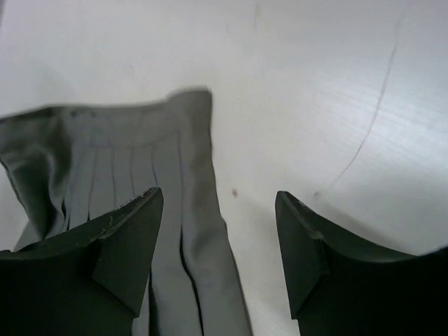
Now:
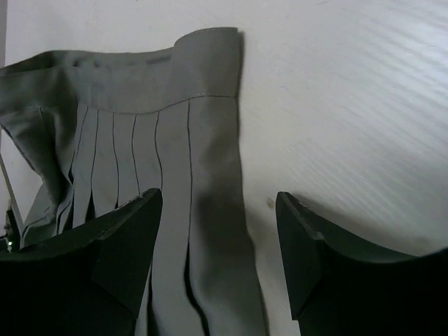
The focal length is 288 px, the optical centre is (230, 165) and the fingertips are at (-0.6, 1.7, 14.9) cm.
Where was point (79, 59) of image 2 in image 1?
[76, 111]
